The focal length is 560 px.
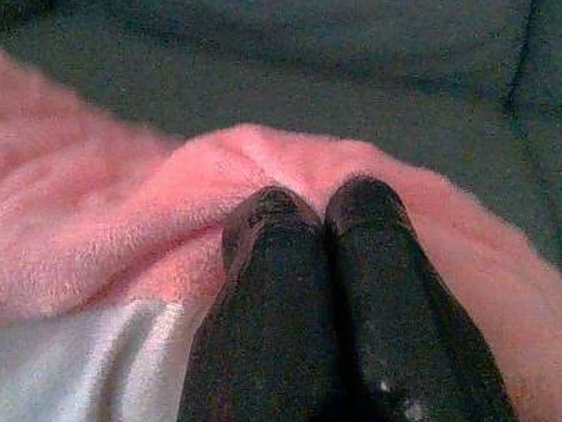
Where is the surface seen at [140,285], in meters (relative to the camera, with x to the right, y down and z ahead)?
(-0.027, 0.014, 0.109)

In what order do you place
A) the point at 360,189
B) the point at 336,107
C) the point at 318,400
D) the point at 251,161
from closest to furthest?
1. the point at 318,400
2. the point at 360,189
3. the point at 251,161
4. the point at 336,107

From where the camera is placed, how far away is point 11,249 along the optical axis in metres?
0.116

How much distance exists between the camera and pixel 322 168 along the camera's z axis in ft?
0.381

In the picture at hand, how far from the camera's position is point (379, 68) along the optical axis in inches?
21.08

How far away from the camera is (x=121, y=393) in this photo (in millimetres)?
112

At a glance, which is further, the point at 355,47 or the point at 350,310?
the point at 355,47

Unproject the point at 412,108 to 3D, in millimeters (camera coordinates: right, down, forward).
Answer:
(121, -94, 507)

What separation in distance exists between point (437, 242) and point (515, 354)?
0.032 metres

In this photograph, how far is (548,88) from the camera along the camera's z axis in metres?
0.547

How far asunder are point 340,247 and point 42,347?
0.074 meters

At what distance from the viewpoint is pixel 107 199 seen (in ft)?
0.396

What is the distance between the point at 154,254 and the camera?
0.363ft

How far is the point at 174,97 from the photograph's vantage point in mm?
457

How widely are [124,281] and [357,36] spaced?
18.12 inches

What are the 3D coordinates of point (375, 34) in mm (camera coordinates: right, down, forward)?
(90, -169, 521)

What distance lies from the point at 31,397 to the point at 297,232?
0.080 m

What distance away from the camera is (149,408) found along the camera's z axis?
0.107 meters

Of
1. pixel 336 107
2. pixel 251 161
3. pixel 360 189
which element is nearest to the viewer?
pixel 360 189

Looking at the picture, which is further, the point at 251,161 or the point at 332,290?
the point at 251,161

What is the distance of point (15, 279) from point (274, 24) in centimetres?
45.1

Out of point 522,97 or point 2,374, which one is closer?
point 2,374

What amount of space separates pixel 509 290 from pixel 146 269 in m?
0.068
